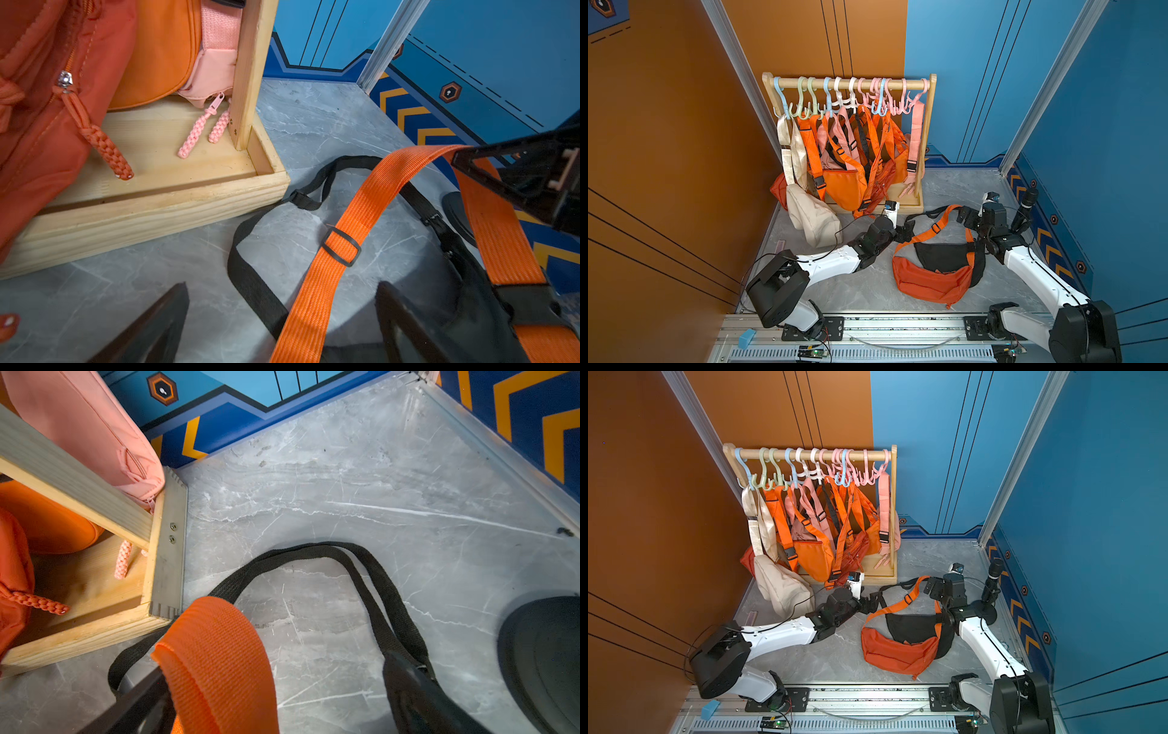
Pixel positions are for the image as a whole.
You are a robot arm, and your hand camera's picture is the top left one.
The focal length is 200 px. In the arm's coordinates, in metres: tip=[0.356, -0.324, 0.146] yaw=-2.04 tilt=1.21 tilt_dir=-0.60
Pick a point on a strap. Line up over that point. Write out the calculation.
Strap: pixel (338, 245)
Going straight down, the gripper lands at: (237, 330)
Offset right in the image ≈ 0.110 m
Offset up in the image ≈ 0.082 m
Image right, in the arm's axes = (cos(yaw), sin(yaw)) = (cos(-2.04), sin(-2.04)) = (-0.452, -0.892)
Image up, in the arm's axes = (-sin(yaw), cos(yaw)) = (0.892, -0.452)
Move = offset right × image right + offset up × image up = 0.110 × (-0.452, -0.892) + 0.082 × (0.892, -0.452) = (0.023, -0.135) m
Goal = tip + move = (0.356, -0.324) + (0.023, -0.135) = (0.379, -0.459) m
Length of the move = √(0.023² + (-0.135)²) = 0.137 m
Lined up before moving (within 0.02 m)? 0.137 ≥ 0.02, so no
